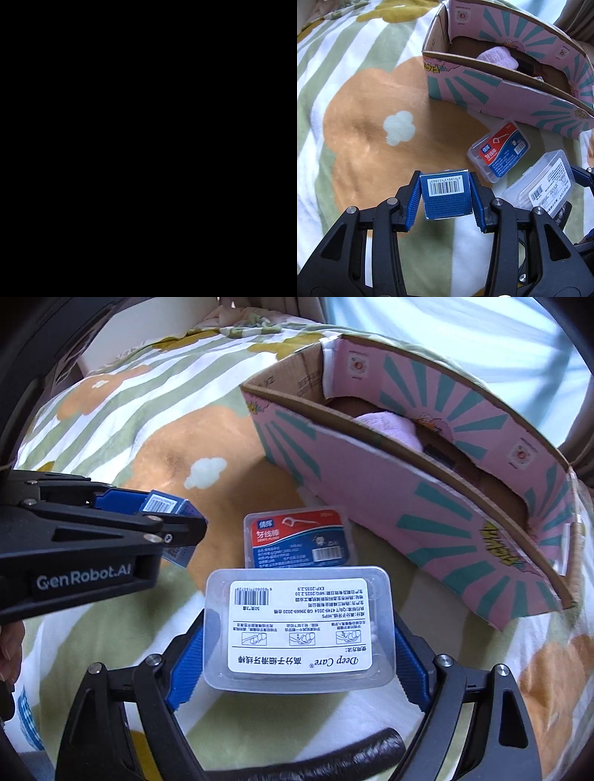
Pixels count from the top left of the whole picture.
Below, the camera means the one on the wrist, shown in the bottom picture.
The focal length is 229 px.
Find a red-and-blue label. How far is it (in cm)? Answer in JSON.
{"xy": [297, 539], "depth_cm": 15.5}
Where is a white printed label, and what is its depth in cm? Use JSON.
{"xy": [297, 625], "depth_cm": 8.7}
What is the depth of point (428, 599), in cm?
16.1
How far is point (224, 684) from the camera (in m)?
0.080
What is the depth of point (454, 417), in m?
0.175
